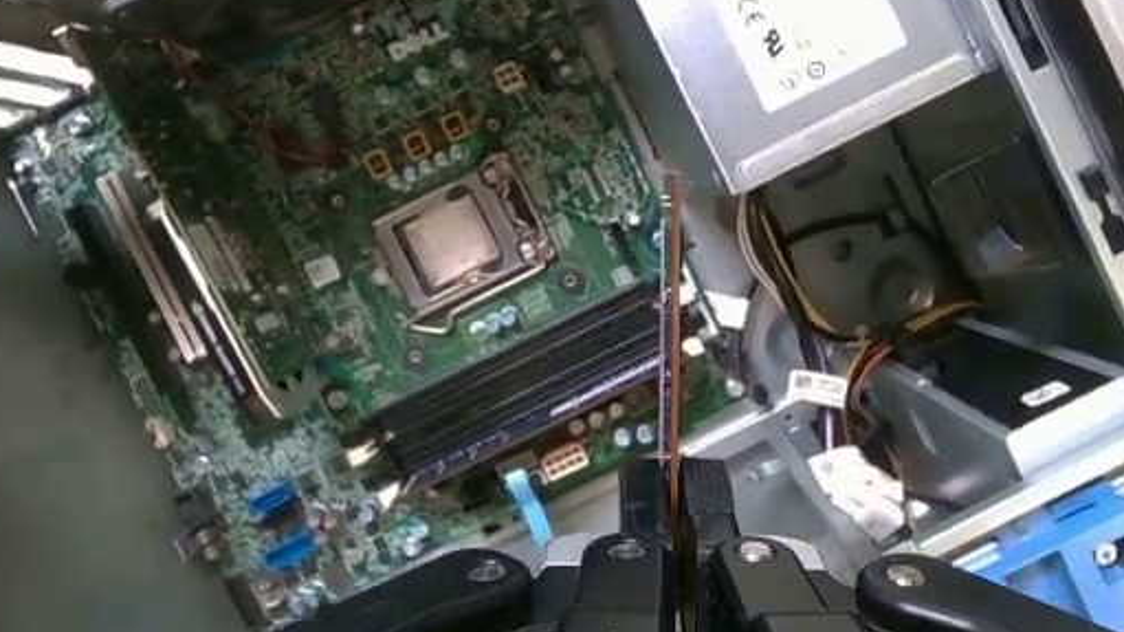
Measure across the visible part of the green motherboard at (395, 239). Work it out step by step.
Physical span ~ 24.3 cm
Opposite edges: (119, 362), (628, 136)
Apparent span = sqrt((628 - 119)**2 + (362 - 136)**2) = 557 px
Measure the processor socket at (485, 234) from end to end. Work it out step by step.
Physical span ~ 6.7 cm
Opposite edges: (397, 283), (533, 208)
Apparent span = sqrt((533 - 397)**2 + (283 - 208)**2) = 155 px
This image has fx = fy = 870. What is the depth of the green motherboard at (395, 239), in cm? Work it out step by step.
Distance from the camera = focal length * physical span / apparent span = 870 * 24.3 / 557 = 38.0 cm
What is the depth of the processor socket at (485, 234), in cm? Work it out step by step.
Distance from the camera = focal length * physical span / apparent span = 870 * 6.7 / 155 = 37.6 cm
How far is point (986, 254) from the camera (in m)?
0.240
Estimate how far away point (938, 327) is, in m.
0.350
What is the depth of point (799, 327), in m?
0.377
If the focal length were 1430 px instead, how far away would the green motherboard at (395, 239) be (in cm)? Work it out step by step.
Distance from the camera = focal length * physical span / apparent span = 1430 * 24.3 / 557 = 62.4 cm
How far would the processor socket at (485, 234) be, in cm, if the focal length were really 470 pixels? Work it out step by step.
Distance from the camera = focal length * physical span / apparent span = 470 * 6.7 / 155 = 20.3 cm
